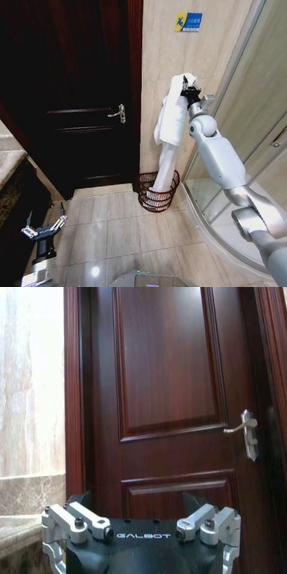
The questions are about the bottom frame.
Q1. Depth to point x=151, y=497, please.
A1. around 0.838 m

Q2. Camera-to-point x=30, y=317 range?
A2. around 0.938 m

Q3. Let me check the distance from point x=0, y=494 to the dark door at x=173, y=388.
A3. around 0.845 m

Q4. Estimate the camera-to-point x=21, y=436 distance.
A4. around 0.849 m

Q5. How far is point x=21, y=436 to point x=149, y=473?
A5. around 0.595 m

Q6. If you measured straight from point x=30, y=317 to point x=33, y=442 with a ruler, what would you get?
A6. around 0.483 m

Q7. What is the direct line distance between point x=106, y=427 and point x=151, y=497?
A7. around 0.314 m

